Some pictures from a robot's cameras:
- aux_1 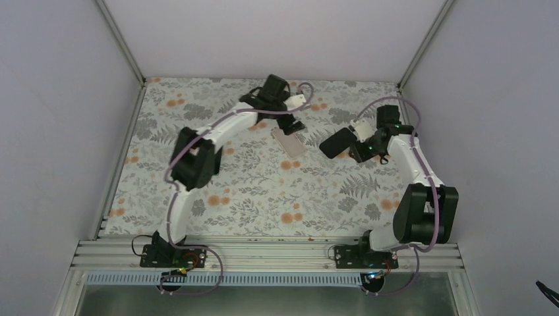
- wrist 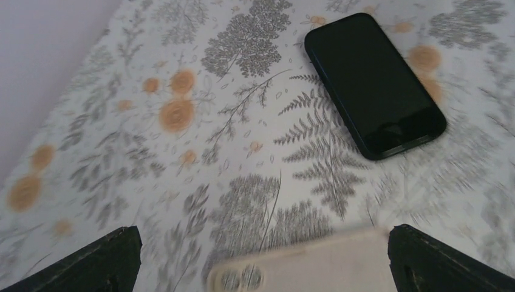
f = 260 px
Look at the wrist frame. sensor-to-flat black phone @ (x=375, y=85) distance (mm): 242
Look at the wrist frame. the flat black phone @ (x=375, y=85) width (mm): 78
